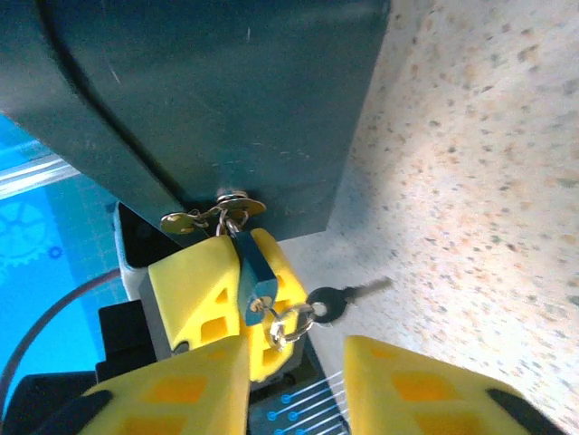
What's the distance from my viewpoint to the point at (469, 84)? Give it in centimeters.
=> 9.9 centimeters, roughly.
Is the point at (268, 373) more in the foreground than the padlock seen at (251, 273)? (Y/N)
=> N
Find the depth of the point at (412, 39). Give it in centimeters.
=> 11.4 centimeters from the camera.
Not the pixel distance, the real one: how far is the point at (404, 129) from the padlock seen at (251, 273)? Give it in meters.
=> About 0.080 meters, straight-line.
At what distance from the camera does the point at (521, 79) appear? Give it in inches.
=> About 3.3 inches from the camera.
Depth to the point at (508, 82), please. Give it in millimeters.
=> The camera is 87 millimeters from the point at (508, 82).
